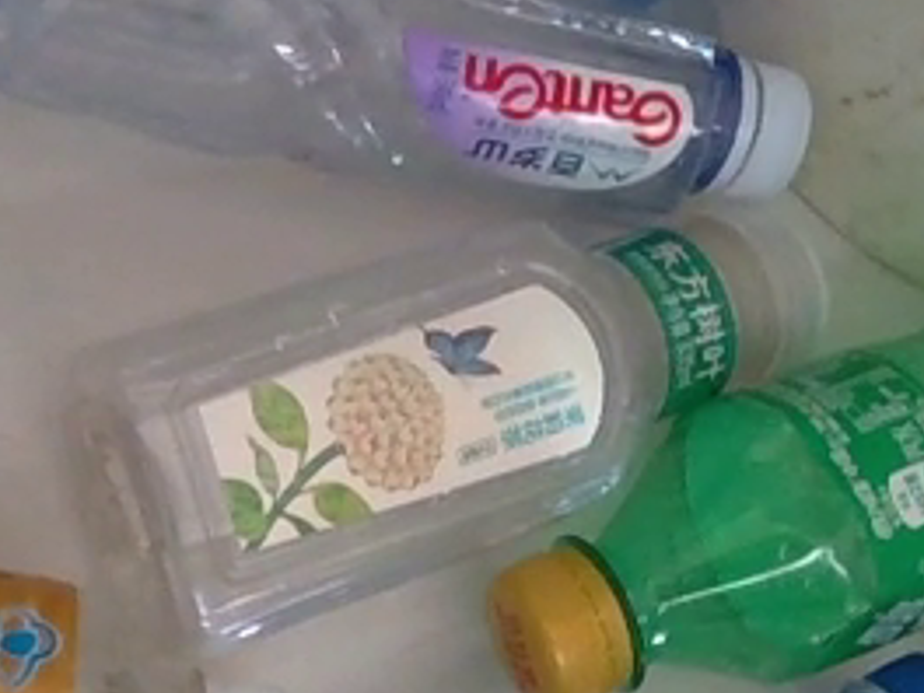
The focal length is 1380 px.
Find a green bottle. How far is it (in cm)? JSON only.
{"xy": [831, 509], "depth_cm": 25.9}
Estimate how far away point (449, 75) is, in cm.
27.0
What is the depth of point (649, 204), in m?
0.294
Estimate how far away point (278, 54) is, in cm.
26.8
